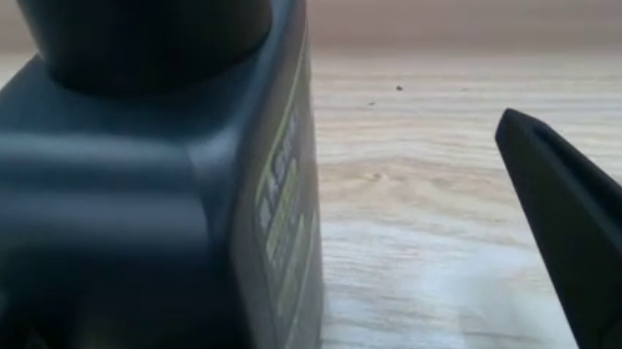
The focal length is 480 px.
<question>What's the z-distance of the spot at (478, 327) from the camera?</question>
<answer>approximately 150 mm</answer>
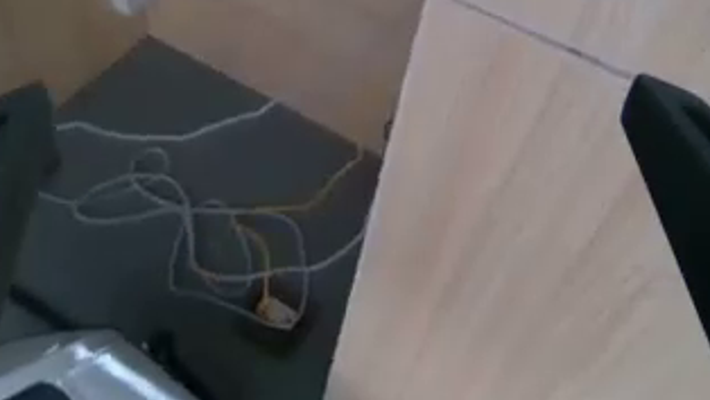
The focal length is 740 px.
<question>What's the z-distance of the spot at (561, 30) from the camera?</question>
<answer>approximately 382 mm</answer>
